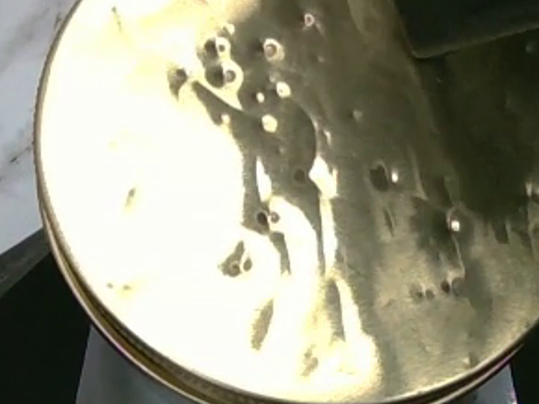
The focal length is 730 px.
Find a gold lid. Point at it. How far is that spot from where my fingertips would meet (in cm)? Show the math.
Where the fingertips would meet: pixel (313, 265), depth ≈ 14.9 cm
Gold lid: pixel (316, 224), depth ≈ 9.7 cm
Ahead = object depth − fingertip depth = 9.7 − 14.9 = -5.2 cm
Right of the fingertips ≈ 0.3 cm
Down from the fingertips ≈ -1.2 cm
Distance = √(ahead² + right² + down²) = √((-5.2)² + 0.3² + (-1.2)²) = 5.3 cm
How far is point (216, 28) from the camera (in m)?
0.106
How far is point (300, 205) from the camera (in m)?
0.098
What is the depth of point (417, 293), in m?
0.095
